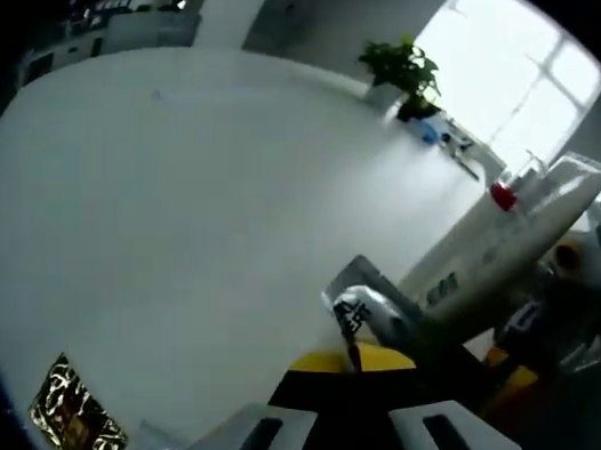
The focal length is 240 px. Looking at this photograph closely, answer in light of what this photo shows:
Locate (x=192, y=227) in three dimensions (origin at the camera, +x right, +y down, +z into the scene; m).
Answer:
(-0.083, 0.001, 0.173)

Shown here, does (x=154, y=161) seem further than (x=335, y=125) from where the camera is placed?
No

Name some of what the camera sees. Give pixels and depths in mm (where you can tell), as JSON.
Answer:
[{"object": "white tube", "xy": [493, 259], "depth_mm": 99}, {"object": "red cap", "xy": [505, 198], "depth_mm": 116}, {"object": "white bench", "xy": [182, 189], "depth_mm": 195}, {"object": "gold foil packet", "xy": [73, 425]}]

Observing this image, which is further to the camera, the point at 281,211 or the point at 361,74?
the point at 361,74

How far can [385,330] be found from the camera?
0.419 ft

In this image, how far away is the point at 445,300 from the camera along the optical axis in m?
0.125

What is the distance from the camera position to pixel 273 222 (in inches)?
8.14

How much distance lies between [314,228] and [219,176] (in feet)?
0.347

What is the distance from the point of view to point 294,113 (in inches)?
16.72

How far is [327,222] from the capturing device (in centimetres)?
23.3

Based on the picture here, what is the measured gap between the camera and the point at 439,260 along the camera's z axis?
155 millimetres

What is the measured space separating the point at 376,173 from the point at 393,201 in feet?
0.228

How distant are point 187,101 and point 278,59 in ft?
2.819

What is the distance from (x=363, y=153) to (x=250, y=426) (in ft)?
1.388

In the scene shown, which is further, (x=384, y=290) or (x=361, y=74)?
(x=361, y=74)

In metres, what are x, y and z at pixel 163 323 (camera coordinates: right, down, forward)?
(-0.083, 0.054, 0.117)

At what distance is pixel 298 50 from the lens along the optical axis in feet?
7.257

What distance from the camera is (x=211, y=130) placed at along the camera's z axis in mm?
279
